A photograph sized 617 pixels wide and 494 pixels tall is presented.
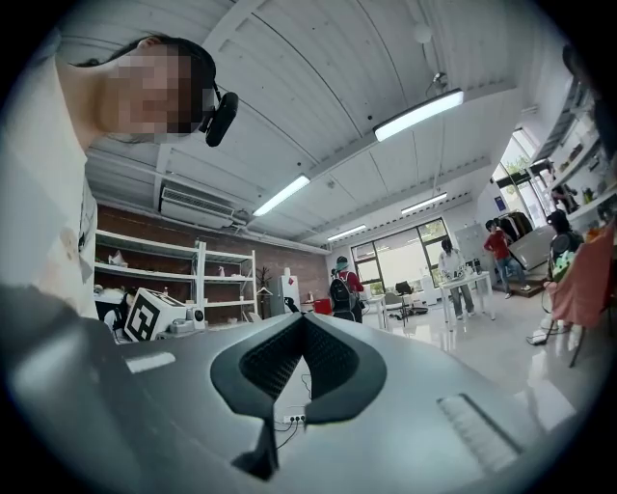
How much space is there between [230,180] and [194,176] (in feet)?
1.975

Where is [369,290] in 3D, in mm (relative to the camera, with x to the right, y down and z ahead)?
(1150, 910, 2497)

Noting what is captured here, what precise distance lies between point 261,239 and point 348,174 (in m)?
2.498

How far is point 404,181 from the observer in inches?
104.47

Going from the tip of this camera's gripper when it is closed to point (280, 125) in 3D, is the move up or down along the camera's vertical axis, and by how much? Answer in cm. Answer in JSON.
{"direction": "up", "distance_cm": 141.4}

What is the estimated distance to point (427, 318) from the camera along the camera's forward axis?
7.972ft

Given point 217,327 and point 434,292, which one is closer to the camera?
point 217,327

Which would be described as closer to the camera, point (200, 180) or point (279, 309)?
point (200, 180)

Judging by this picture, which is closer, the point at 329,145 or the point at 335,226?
the point at 329,145

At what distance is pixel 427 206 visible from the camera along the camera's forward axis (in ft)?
12.579

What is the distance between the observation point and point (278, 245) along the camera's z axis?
4292 mm

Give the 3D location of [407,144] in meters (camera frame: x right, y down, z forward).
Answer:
(1.552, -1.508, 1.758)

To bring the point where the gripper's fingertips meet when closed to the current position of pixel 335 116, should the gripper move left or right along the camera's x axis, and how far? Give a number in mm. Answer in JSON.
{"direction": "right", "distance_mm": 345}

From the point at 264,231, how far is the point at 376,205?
3.062 meters

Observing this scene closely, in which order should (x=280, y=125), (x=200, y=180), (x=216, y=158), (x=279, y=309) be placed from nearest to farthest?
(x=280, y=125)
(x=216, y=158)
(x=200, y=180)
(x=279, y=309)

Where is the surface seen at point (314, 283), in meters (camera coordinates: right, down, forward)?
(0.273, 1.504, 5.154)

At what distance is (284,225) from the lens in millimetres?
3952

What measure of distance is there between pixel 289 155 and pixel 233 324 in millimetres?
3020

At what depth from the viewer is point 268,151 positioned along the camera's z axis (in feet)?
5.852

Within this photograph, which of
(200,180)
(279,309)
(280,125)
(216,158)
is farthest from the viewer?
(279,309)

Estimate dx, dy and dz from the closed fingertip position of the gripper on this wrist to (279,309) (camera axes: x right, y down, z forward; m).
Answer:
(-0.633, 1.492, 3.024)

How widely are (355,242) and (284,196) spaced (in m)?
4.113

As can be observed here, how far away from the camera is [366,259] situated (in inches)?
212.93

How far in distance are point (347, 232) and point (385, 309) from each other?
2231 mm

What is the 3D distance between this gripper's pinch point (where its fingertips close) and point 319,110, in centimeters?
195.1

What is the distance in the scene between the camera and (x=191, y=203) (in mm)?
2051

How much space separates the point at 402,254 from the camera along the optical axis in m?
4.629
